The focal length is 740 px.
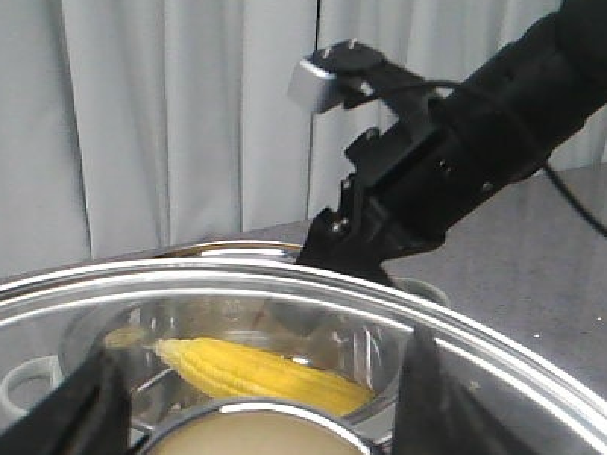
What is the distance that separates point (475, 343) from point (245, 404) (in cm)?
8.5

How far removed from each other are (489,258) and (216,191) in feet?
1.093

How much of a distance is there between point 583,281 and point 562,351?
0.157m

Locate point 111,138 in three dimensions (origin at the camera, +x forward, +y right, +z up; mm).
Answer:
(797, -207, 95)

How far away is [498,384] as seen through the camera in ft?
0.563

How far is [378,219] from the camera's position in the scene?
0.384 m

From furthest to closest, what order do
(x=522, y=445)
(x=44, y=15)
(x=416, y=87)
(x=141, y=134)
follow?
1. (x=141, y=134)
2. (x=44, y=15)
3. (x=416, y=87)
4. (x=522, y=445)

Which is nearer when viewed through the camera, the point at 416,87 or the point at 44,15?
the point at 416,87

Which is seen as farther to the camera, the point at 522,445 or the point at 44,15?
the point at 44,15

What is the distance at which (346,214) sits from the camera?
410 millimetres

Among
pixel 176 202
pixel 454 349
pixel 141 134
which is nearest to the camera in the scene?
pixel 454 349

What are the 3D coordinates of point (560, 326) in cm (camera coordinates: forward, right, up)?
(74.1, 25.2, -9.8)

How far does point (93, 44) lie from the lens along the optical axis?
749 mm

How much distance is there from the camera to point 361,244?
38.2 centimetres

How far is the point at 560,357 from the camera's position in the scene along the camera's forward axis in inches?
27.32

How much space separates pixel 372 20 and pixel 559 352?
0.446m

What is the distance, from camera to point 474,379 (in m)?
0.174

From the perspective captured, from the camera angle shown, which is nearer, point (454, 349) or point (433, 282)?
point (454, 349)

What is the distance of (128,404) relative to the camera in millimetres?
117

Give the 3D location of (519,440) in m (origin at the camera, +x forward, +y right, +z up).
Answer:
(0.093, 0.027, -0.026)

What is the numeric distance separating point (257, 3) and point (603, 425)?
73.8 cm

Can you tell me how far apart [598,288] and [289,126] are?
39.4 cm

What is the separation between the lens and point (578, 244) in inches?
36.17
